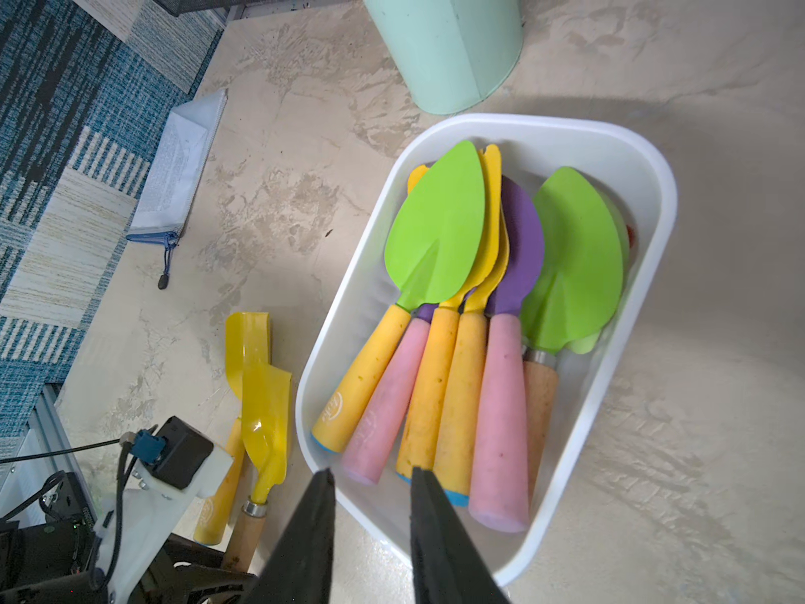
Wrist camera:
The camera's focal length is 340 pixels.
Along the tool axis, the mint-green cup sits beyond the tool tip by 242 mm.
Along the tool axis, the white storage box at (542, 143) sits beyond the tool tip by 169 mm.
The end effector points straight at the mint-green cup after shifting 61 mm to the right and 134 mm up.
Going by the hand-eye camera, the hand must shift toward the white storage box up.
